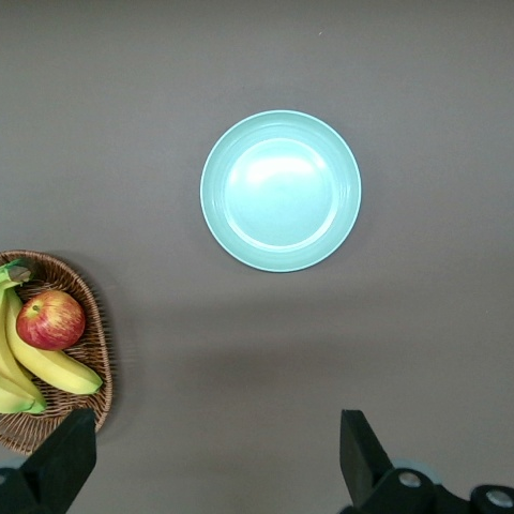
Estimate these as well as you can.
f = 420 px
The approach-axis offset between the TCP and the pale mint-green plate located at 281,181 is 379mm.
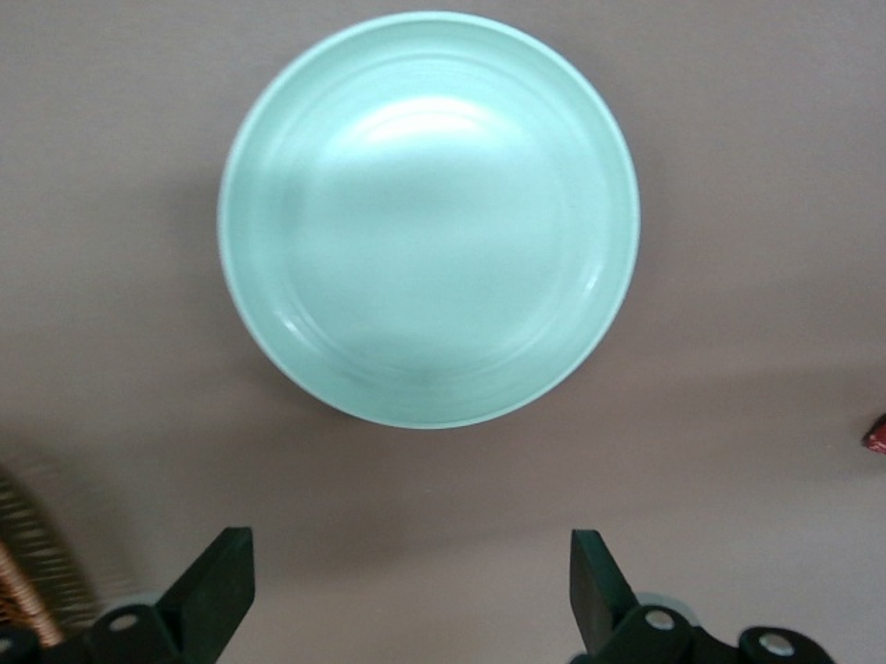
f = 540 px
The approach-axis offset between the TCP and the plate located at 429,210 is 115mm.
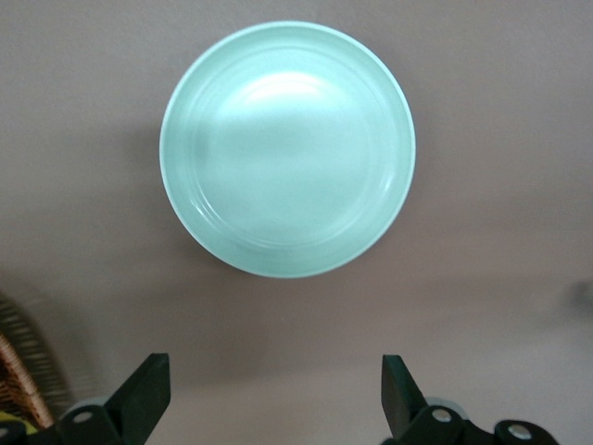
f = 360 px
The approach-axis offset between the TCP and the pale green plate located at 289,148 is 141mm.
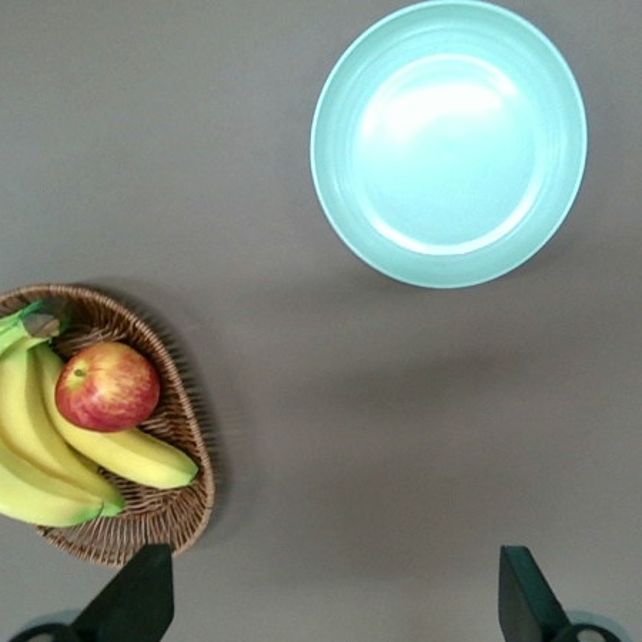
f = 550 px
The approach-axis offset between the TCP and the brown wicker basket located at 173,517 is 357mm.
